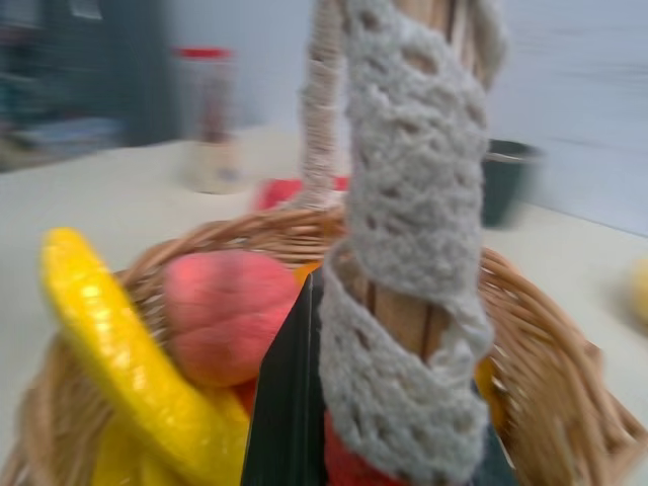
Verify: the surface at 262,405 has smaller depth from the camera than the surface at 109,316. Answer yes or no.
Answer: yes
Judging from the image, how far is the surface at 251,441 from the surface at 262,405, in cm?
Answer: 0.6 cm or so.
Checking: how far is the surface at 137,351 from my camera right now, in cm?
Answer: Around 14.8 cm.
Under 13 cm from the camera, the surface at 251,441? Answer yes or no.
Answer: yes
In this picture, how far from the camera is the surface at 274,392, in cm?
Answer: Its depth is about 6.4 cm.
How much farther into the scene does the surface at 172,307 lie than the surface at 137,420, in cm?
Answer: By about 4.2 cm.
